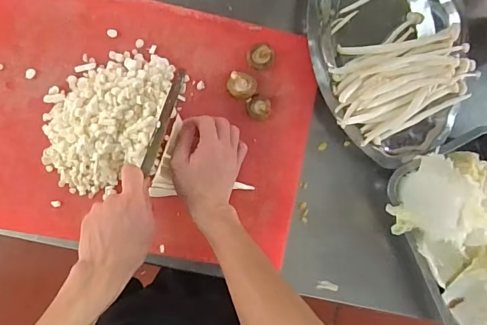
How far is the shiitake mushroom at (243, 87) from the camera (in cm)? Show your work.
Edge pixels: (225, 85), (257, 85)
Actual span ≈ 4.5 cm
Span in the image = 257 − 225 = 32 px
Focal length ≈ 420 px
Distance = focal length × actual span ÷ span in the image = 420 × 4.5 ÷ 32 = 59.1 cm
